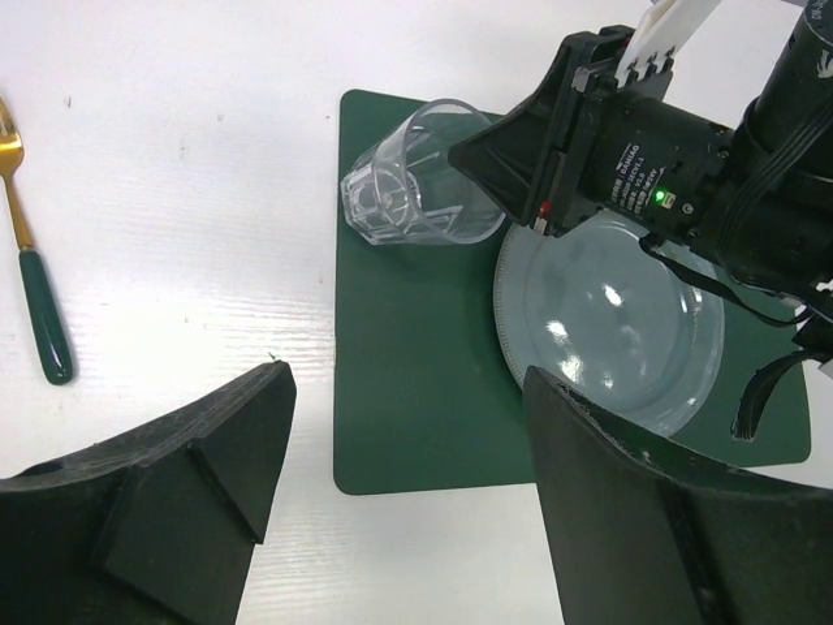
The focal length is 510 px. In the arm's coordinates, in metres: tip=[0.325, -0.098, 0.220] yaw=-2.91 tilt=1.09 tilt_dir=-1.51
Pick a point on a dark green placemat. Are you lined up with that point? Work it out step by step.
Dark green placemat: pixel (430, 416)
Where the gripper would land if it went straight down: (320, 391)
Error right in the image: about 0.079 m
Error up in the image: about -0.015 m
Image right, in the arm's axes = (cos(yaw), sin(yaw)) = (cos(-2.91), sin(-2.91)) = (-0.973, -0.230)
Image up, in the arm's axes = (-sin(yaw), cos(yaw)) = (0.230, -0.973)
Move = error right * image right + error up * image up = 0.079 * (-0.973, -0.230) + (-0.015) * (0.230, -0.973) = (-0.080, -0.004) m
Goal = tip + move = (0.325, -0.098) + (-0.080, -0.004) = (0.245, -0.102) m
Distance to move = sqrt((-0.080)^2 + (-0.004)^2) = 0.080 m
Lined up (within 0.02 m)? 0.080 >= 0.02, so no
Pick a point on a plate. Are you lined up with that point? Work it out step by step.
Plate: pixel (594, 313)
Where the gripper would land if it went straight down: (320, 391)
Error right in the image: about 0.216 m
Error up in the image: about 0.067 m
Image right, in the arm's axes = (cos(yaw), sin(yaw)) = (cos(-2.91), sin(-2.91)) = (-0.973, -0.230)
Image up, in the arm's axes = (-sin(yaw), cos(yaw)) = (0.230, -0.973)
Move = error right * image right + error up * image up = 0.216 * (-0.973, -0.230) + 0.067 * (0.230, -0.973) = (-0.195, -0.115) m
Goal = tip + move = (0.325, -0.098) + (-0.195, -0.115) = (0.130, -0.213) m
Distance to move = sqrt((-0.195)^2 + (-0.115)^2) = 0.226 m
Lined up (within 0.02 m)? 0.226 >= 0.02, so no
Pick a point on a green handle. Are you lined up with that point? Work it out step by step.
Green handle: pixel (54, 348)
Where the gripper would land if it went straight down: (320, 391)
Error right in the image: about -0.158 m
Error up in the image: about 0.021 m
Image right, in the arm's axes = (cos(yaw), sin(yaw)) = (cos(-2.91), sin(-2.91)) = (-0.973, -0.230)
Image up, in the arm's axes = (-sin(yaw), cos(yaw)) = (0.230, -0.973)
Move = error right * image right + error up * image up = -0.158 * (-0.973, -0.230) + 0.021 * (0.230, -0.973) = (0.159, 0.016) m
Goal = tip + move = (0.325, -0.098) + (0.159, 0.016) = (0.484, -0.082) m
Distance to move = sqrt(0.159^2 + 0.016^2) = 0.160 m
Lined up (within 0.02 m)? 0.160 >= 0.02, so no
